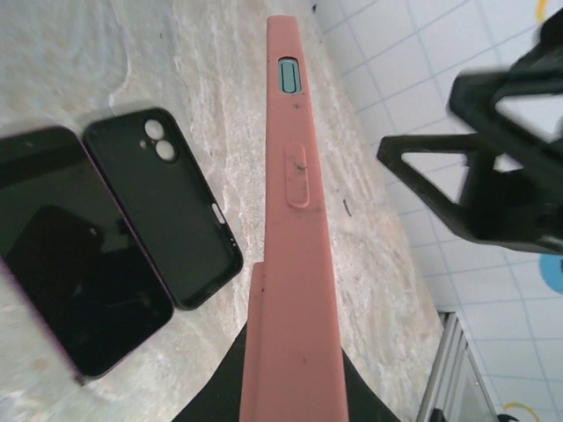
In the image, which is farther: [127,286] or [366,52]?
[366,52]

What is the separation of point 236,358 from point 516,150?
0.361 feet

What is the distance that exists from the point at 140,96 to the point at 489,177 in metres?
0.255

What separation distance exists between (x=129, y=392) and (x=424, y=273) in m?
0.595

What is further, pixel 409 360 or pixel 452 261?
pixel 452 261

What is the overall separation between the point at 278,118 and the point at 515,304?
691mm

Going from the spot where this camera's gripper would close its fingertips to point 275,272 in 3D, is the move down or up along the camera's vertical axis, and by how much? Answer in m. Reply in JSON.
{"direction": "up", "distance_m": 0.022}

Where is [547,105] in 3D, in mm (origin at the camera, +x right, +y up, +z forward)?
(374, 151, 478)

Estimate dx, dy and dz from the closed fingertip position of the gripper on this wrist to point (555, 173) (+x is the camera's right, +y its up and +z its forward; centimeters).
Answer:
(8.8, 4.6, 1.5)

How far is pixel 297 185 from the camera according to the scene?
0.246 feet

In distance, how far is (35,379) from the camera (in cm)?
18.4

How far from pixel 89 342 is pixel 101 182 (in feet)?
0.326

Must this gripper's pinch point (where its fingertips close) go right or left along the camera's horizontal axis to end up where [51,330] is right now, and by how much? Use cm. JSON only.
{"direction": "left", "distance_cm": 12.9}

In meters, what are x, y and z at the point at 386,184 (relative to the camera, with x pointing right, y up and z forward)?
(0.194, 0.052, 0.632)

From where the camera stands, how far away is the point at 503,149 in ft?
0.377

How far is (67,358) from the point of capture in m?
0.195

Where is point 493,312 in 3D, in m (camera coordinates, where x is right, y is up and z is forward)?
(0.395, -0.186, 0.634)

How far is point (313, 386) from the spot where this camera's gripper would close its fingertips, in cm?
4.4

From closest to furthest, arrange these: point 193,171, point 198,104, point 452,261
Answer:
1. point 193,171
2. point 198,104
3. point 452,261

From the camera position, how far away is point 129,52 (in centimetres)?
27.4

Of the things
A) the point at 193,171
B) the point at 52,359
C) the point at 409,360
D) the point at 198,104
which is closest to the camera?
the point at 52,359

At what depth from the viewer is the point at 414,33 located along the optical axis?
530 millimetres

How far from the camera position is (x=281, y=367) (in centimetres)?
5.3

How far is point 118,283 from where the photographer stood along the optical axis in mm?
220

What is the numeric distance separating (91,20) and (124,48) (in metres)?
0.027

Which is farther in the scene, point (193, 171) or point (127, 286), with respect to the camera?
point (193, 171)

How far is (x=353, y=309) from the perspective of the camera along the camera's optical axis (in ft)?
1.378
